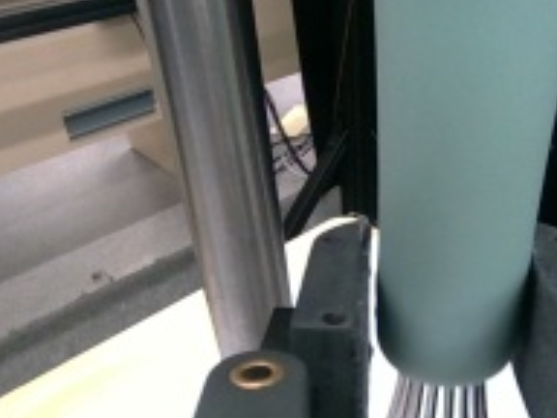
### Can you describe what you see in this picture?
A grey metal pole and a green cylinder with striped strands beneath it stand near black gripper parts, with a pale surface, beige furniture, grey carpet and some cables behind them.

### Camera distance of the green handle at (462,123)? Answer in cm.
7.5

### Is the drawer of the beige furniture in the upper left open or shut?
It looks shut.

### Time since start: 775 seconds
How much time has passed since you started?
775 seconds

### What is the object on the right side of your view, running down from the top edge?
It is a smooth, rounded green cylinder with bristle-like strands at its lower end, like a brush.

